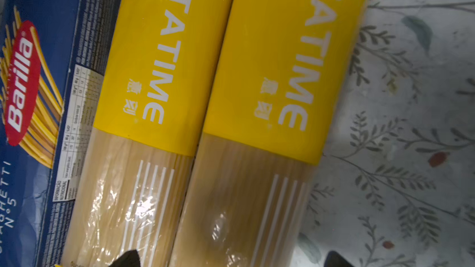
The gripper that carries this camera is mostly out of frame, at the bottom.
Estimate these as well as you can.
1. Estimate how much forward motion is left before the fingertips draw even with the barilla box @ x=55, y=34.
approximately 93 millimeters
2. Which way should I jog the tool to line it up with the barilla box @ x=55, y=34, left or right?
left
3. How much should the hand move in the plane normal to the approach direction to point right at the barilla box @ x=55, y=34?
left: 121 millimeters, up: 98 millimeters
